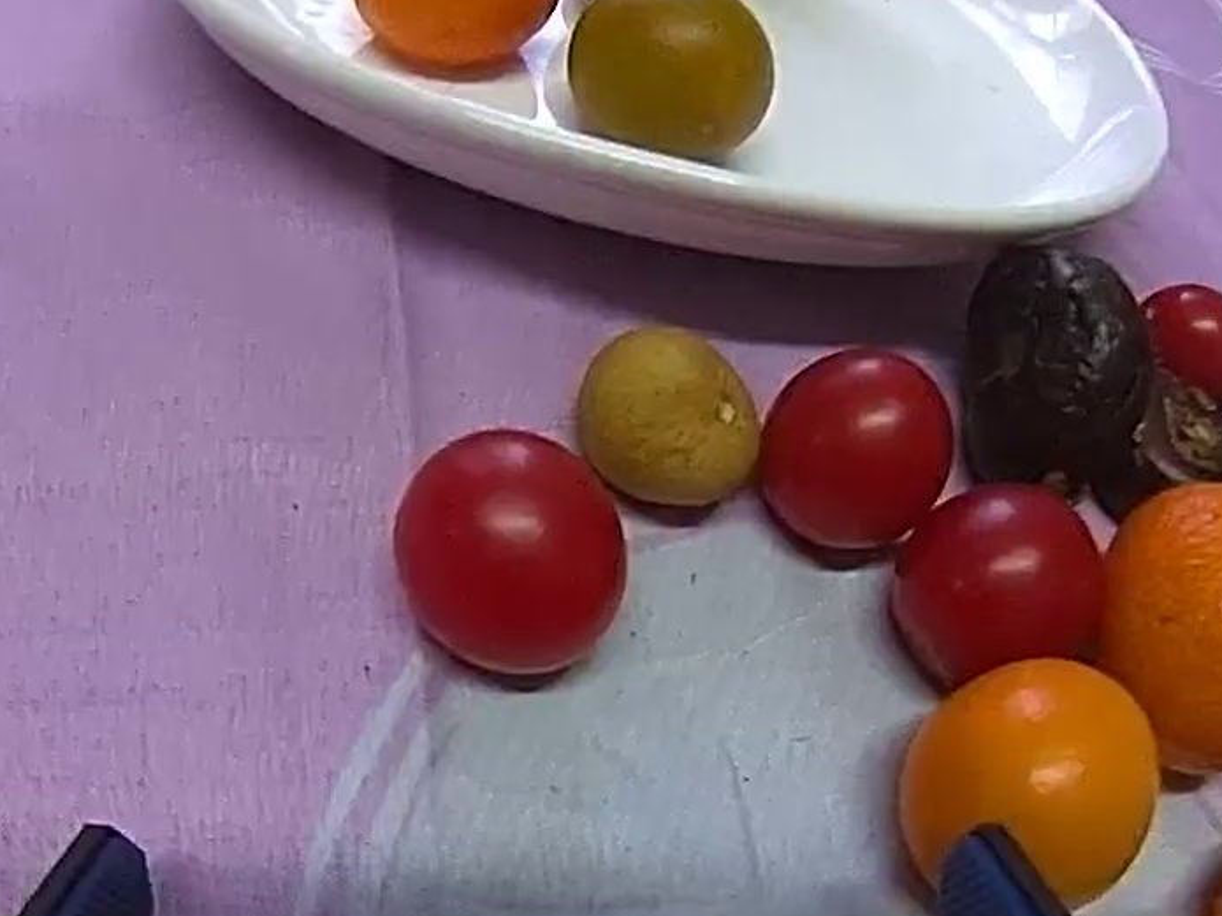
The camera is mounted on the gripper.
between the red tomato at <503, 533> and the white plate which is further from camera the white plate
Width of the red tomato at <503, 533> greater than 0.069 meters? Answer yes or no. no
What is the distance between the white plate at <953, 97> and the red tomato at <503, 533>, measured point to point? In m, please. 0.203 meters
